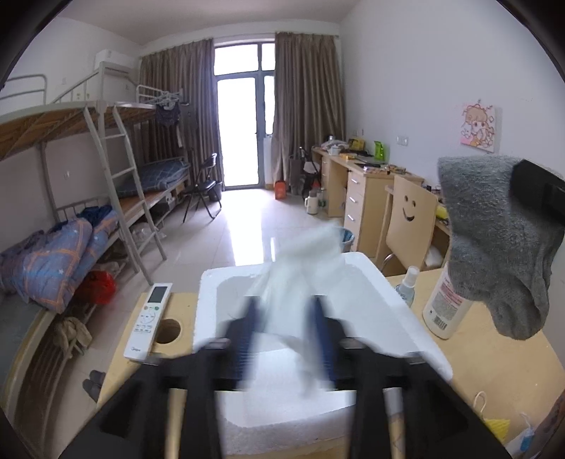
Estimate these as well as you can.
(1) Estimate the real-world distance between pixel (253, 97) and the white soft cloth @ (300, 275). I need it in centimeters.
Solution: 364.6 centimetres
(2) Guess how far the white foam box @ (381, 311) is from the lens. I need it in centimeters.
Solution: 17.4 centimetres
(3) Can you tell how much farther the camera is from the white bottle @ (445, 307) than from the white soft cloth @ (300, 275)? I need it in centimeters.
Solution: 13.8 centimetres
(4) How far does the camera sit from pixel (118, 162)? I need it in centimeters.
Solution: 232.1 centimetres
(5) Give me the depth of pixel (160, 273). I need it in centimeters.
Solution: 161.5 centimetres
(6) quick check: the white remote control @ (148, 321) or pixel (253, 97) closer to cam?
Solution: the white remote control @ (148, 321)
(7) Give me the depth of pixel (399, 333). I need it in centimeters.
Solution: 14.7 centimetres
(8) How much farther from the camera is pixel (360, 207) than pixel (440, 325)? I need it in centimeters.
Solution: 131.0 centimetres
